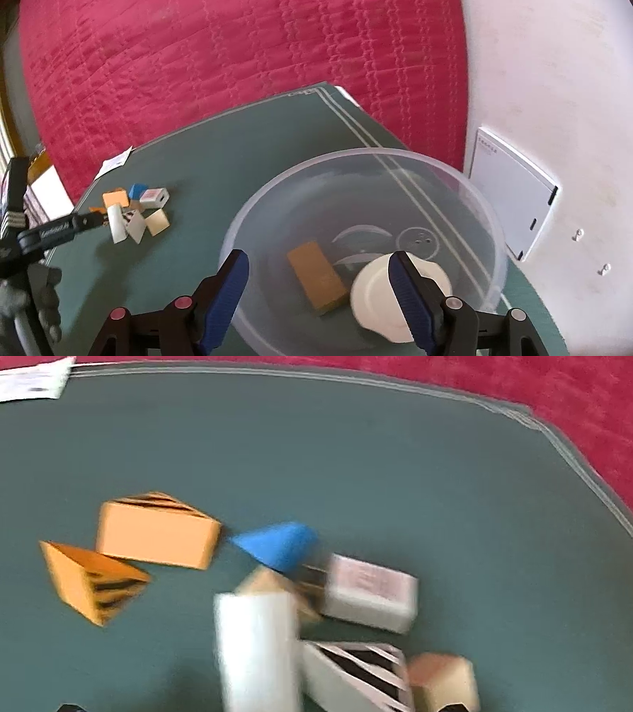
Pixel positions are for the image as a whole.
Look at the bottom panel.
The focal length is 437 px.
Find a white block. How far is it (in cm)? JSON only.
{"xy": [260, 661], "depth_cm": 17.7}
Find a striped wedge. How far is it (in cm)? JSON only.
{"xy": [362, 689], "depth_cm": 16.4}
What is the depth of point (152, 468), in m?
0.31
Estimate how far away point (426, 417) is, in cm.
43.0
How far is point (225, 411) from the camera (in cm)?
38.5
